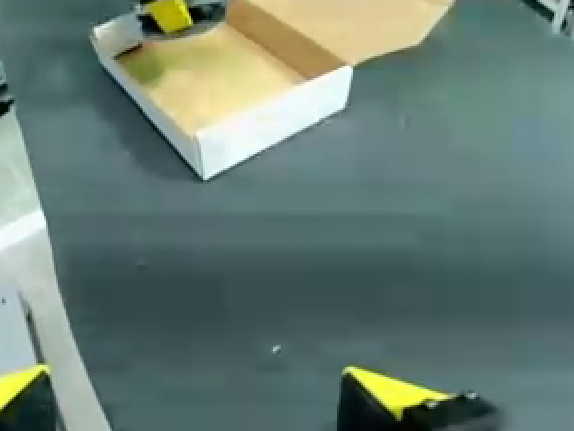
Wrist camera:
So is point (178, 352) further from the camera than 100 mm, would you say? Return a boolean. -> true
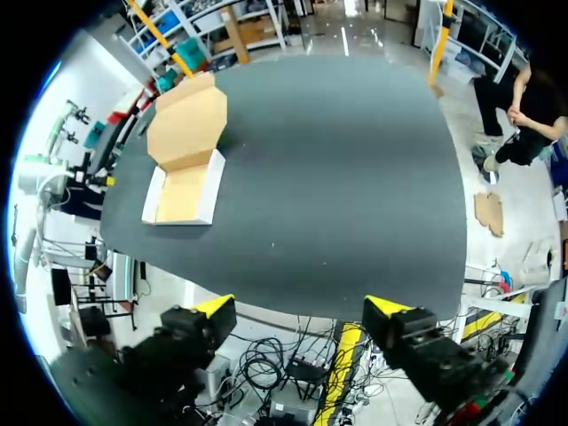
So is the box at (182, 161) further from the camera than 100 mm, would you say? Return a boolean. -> true
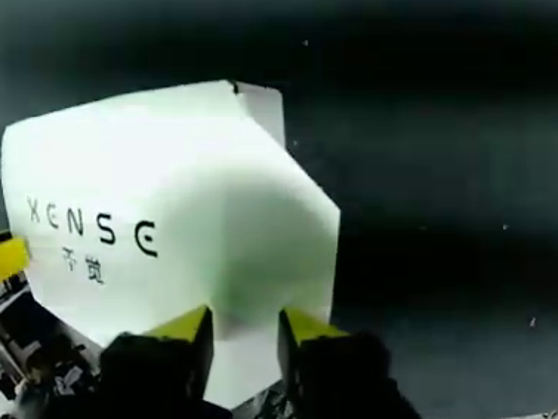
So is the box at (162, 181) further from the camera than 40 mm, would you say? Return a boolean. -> true
